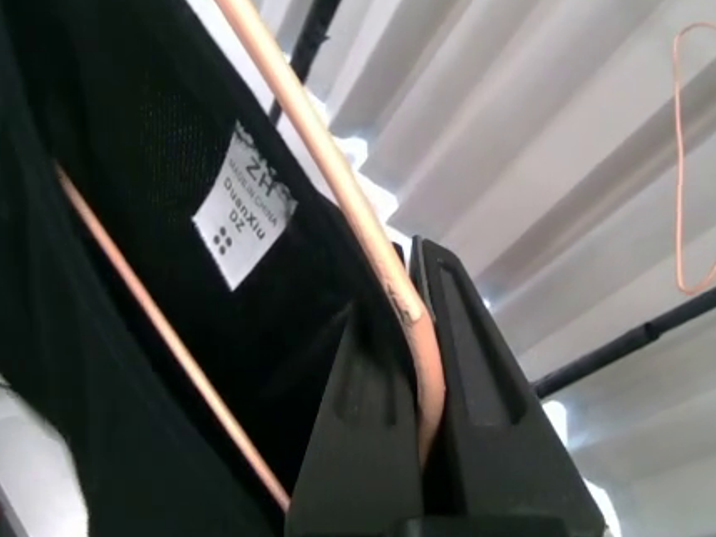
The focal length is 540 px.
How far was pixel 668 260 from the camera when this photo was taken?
106.1cm

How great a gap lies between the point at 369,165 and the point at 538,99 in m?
0.562

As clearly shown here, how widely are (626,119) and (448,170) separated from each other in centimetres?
46.6

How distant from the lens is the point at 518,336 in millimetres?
1394

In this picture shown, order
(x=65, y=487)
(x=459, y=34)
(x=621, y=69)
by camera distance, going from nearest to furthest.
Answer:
1. (x=65, y=487)
2. (x=621, y=69)
3. (x=459, y=34)

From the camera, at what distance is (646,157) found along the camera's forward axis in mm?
1041

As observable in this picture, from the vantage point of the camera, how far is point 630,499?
4.302 feet

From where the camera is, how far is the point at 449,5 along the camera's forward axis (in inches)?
50.08

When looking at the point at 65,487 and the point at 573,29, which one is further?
the point at 573,29

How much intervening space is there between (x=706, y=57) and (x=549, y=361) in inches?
29.06

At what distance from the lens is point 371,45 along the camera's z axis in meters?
1.436

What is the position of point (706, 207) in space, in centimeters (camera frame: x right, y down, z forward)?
(64.3, -11.2, 98.1)

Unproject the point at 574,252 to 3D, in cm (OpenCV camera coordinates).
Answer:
(48.8, -3.6, 120.7)

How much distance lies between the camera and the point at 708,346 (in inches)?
41.51

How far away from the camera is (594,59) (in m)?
1.055

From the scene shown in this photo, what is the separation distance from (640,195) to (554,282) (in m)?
0.284

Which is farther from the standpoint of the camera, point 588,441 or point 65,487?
point 588,441

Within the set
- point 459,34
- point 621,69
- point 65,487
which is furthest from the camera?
point 459,34

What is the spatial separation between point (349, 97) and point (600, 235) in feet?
2.613

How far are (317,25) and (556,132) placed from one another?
56.8 cm

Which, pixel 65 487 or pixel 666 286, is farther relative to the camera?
pixel 666 286

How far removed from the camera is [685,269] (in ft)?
3.421

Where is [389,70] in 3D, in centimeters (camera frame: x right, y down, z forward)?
(8.7, -53.9, 147.2)
